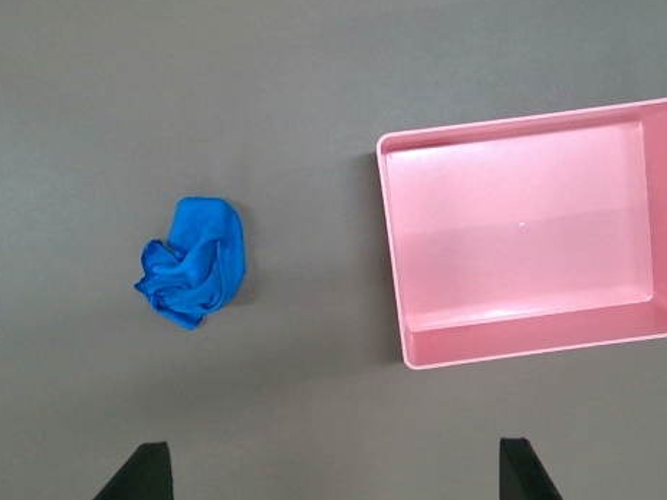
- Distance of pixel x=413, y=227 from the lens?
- approximately 0.648m
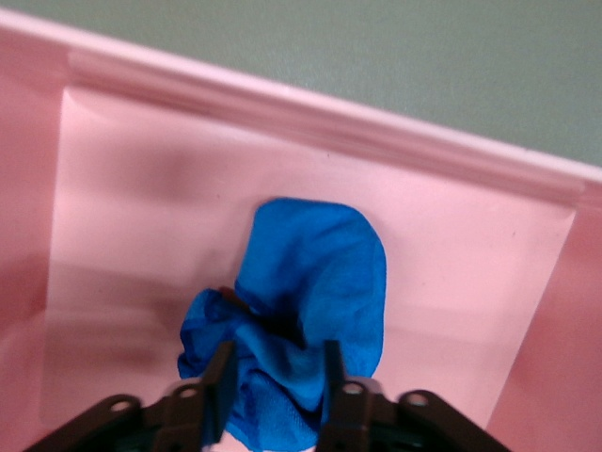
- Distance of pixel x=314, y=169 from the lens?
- approximately 0.204m
